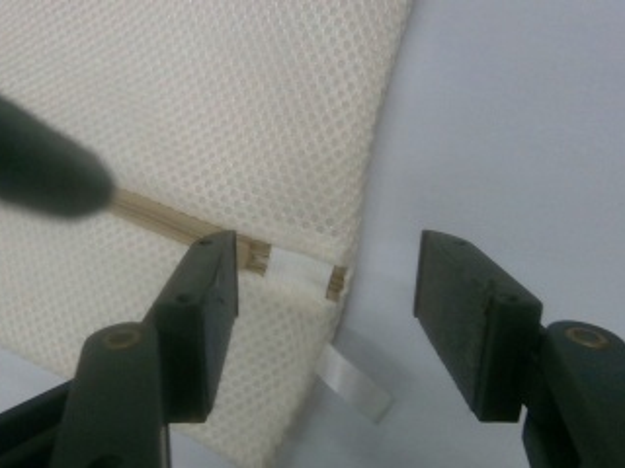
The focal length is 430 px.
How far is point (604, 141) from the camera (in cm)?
14.4
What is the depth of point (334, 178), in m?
0.150
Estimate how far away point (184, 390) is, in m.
0.074
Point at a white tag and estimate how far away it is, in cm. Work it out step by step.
Location: (356, 385)
Opposite edges: (342, 396), (362, 372)
Apparent size = √((362 − 342)² + (396 − 372)²) = 31 px
Real size ≈ 1.2 cm
Distance from the camera = focal length × real size ÷ apparent size = 430 × 1.2 ÷ 31 = 16.6 cm
